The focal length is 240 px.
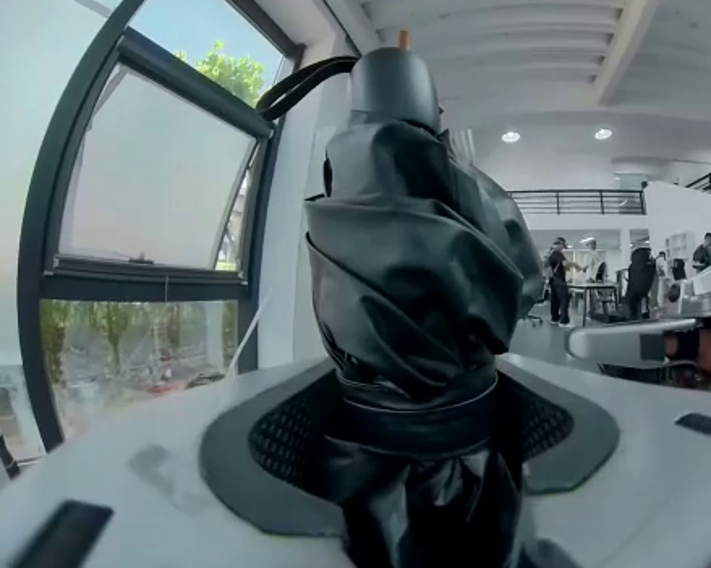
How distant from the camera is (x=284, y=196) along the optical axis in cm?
114.0

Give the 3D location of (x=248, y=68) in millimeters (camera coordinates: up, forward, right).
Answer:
(1091, 975, -631)

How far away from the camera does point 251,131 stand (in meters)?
1.068

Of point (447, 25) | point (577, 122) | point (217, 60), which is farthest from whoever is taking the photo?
point (577, 122)

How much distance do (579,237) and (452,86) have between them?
13.903 feet

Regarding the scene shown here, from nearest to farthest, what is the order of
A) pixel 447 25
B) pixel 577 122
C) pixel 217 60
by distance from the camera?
pixel 217 60
pixel 447 25
pixel 577 122

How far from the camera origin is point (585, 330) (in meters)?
0.139

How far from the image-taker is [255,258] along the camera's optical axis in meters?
1.195

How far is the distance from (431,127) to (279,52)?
68.46 inches

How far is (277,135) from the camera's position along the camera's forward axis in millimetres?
1160

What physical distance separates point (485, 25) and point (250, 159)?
1764mm

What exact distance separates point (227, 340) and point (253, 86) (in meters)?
1.355

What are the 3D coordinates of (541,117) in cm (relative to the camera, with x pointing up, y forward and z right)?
(145.2, 144.2, 162.5)

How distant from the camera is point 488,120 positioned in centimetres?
169.8

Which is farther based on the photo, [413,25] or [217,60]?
[413,25]

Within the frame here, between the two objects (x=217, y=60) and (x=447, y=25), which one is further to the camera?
(x=447, y=25)

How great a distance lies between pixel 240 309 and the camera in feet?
4.088

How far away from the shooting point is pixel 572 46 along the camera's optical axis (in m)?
0.779

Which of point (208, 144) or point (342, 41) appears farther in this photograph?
point (342, 41)

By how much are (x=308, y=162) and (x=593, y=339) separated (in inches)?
47.01

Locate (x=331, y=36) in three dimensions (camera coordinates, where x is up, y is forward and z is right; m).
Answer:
(1.449, 1.027, -0.225)

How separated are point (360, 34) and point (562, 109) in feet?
5.859

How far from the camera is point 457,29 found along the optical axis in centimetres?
101.2
